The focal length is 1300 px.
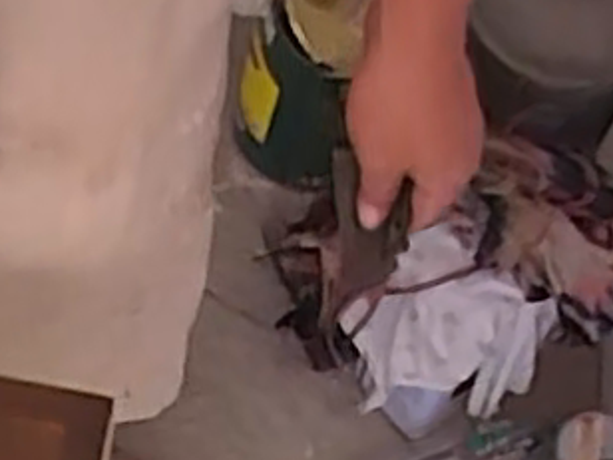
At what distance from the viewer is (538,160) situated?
119.2 cm

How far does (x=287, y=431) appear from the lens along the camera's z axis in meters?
1.345

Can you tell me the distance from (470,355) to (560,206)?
0.493 feet

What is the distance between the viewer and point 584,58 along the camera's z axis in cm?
145.4

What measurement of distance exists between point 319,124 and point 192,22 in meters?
0.802

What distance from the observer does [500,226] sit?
3.772 ft

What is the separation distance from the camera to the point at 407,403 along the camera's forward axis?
133.0 cm

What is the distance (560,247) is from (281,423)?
367 millimetres

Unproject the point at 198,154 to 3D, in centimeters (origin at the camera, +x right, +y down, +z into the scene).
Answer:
(-5.7, -4.0, 68.9)

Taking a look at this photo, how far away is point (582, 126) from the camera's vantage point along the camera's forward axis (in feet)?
4.892

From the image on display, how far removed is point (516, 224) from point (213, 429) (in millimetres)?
428

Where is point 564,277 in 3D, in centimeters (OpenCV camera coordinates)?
(21.7, 4.2, 114.3)

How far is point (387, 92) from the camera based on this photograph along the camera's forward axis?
26.66 inches

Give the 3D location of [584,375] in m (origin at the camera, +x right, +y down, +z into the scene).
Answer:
(0.278, 0.147, 1.348)

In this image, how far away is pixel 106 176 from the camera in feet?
1.999

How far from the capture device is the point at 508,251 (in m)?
1.145

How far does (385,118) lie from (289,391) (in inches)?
27.76
